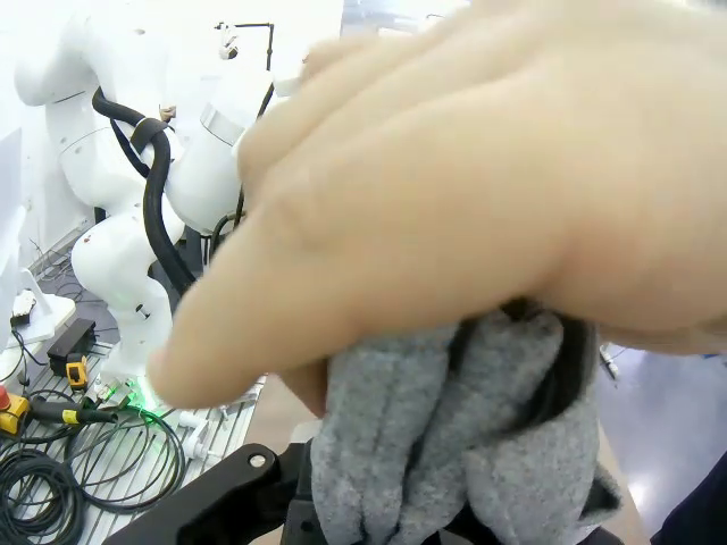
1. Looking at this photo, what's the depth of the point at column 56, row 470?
roughly 51.9 cm
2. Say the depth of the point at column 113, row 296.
roughly 57.1 cm
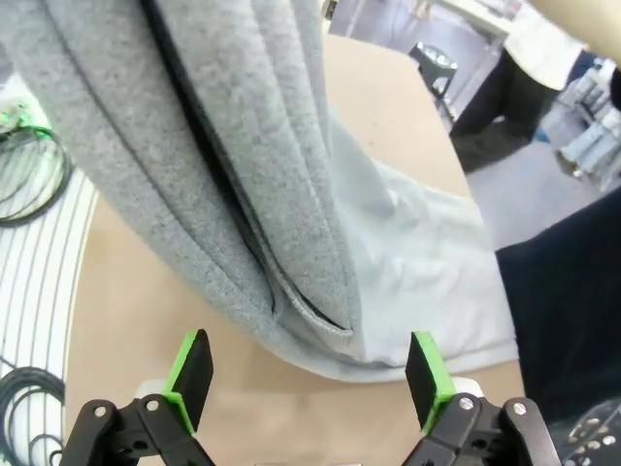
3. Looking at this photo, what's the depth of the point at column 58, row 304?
roughly 43.2 cm
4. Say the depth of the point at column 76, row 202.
roughly 52.4 cm
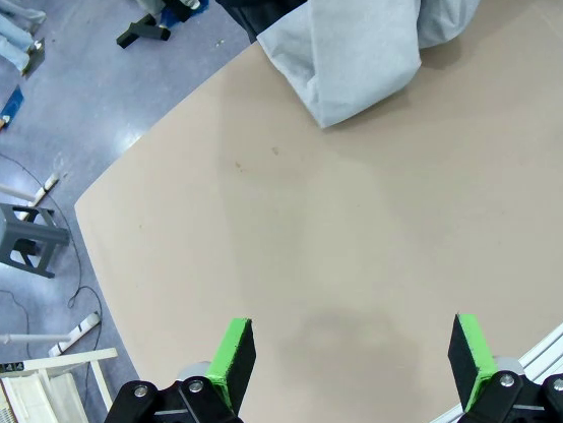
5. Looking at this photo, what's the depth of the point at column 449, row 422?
roughly 34.9 cm
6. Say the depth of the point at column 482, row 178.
roughly 39.4 cm
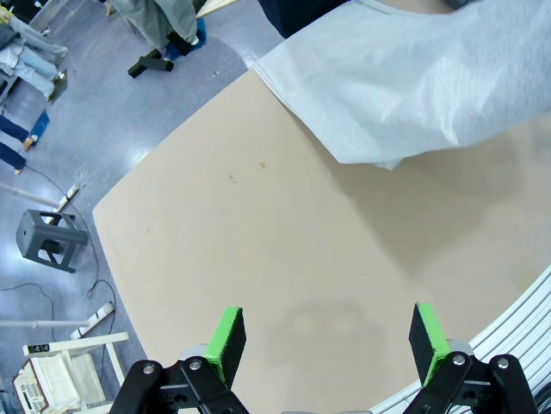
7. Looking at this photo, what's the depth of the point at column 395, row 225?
roughly 41.1 cm
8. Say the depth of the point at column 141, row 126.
roughly 181.6 cm
